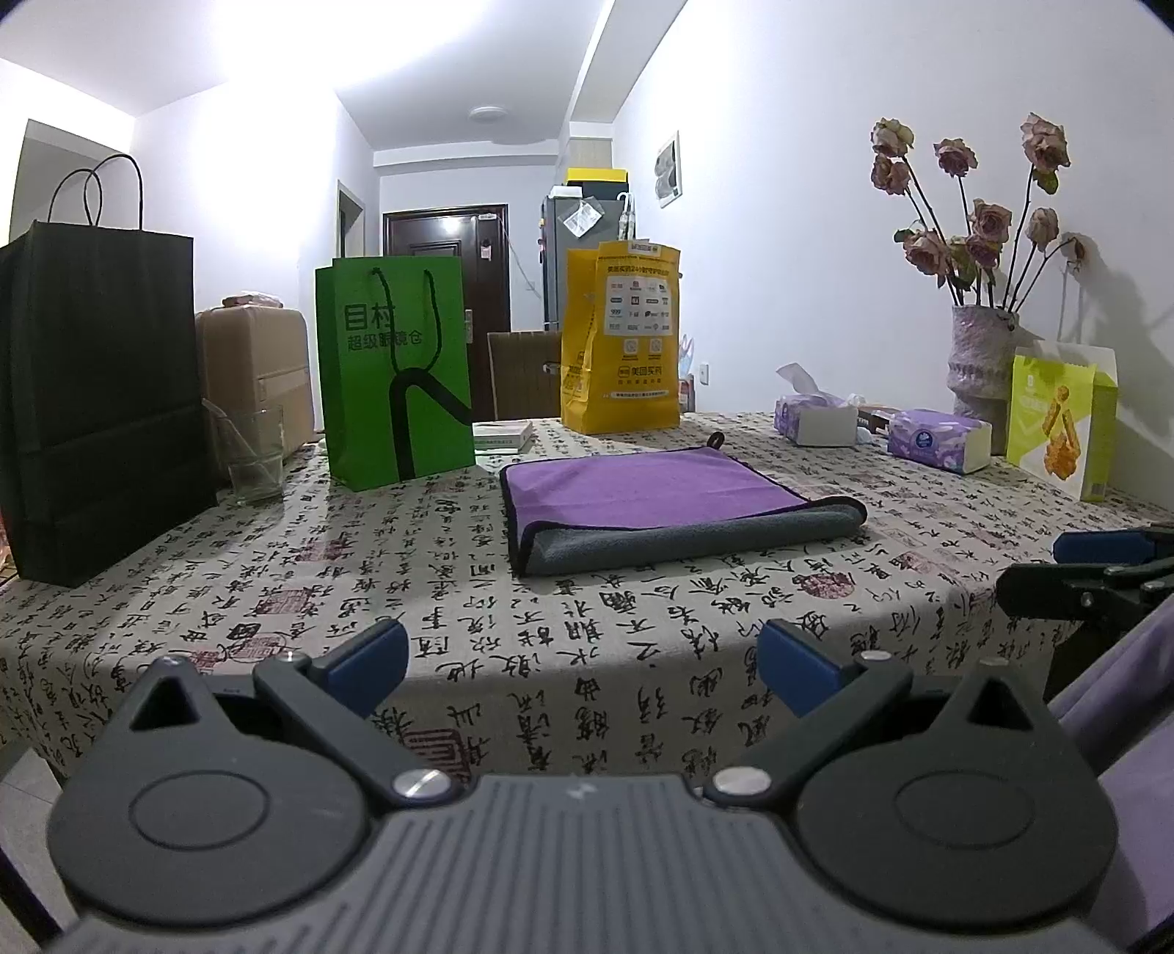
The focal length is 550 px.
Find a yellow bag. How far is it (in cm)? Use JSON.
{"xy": [621, 312], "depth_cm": 81.2}
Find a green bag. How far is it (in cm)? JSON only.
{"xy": [393, 359], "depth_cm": 59.6}
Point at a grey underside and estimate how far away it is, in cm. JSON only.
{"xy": [560, 551], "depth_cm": 38.4}
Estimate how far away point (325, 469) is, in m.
0.700
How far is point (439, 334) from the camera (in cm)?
62.5
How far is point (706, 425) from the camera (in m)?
0.939
